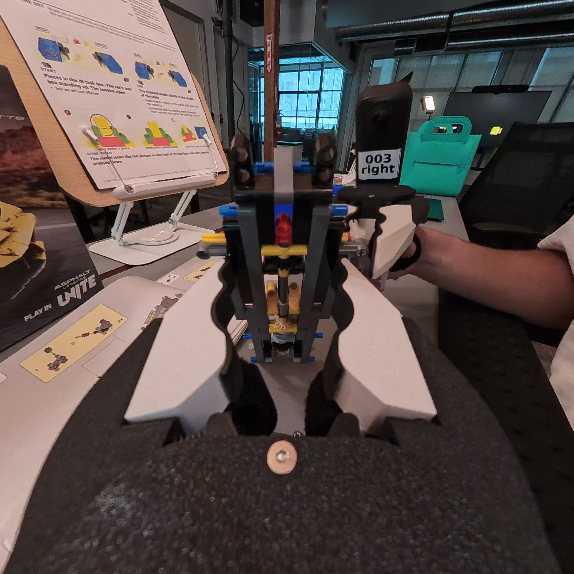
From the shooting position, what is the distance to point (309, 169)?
0.11m

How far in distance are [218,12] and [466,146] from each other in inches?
211.69

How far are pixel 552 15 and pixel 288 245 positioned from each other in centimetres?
677.4

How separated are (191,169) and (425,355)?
0.54 metres

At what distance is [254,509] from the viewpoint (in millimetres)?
43

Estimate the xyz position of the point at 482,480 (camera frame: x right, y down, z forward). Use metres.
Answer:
(0.040, 0.040, 0.050)

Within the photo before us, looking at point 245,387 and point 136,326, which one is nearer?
point 245,387

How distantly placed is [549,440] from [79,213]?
85.74 inches

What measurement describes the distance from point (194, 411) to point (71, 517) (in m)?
0.03

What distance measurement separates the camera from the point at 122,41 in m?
0.40

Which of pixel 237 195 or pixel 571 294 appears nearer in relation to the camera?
pixel 237 195

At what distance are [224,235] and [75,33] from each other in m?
0.49

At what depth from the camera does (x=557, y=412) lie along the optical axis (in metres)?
0.21

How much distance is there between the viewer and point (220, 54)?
437.7 centimetres

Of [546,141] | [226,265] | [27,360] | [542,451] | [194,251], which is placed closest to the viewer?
[226,265]

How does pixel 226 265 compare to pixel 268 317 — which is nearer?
pixel 226 265

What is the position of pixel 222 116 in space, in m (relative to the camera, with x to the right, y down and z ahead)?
(-1.253, -3.304, 4.716)

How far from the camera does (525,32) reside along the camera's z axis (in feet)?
14.00

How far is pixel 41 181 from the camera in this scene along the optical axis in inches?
10.97

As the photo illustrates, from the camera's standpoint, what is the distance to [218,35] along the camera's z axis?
426.2 cm

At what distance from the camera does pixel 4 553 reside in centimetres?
14.2

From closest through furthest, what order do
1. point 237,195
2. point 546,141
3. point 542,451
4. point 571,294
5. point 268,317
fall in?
1. point 237,195
2. point 268,317
3. point 542,451
4. point 571,294
5. point 546,141

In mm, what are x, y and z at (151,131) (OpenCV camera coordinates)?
(-239, -273, 429)
